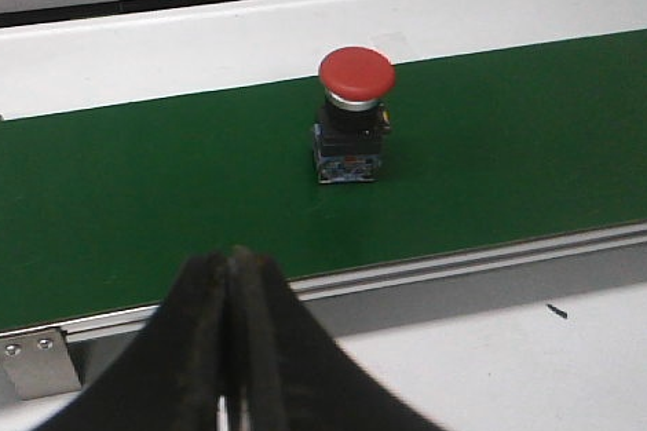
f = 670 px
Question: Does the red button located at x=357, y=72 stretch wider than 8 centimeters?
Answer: No.

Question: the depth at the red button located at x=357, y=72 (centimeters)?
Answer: 33.8

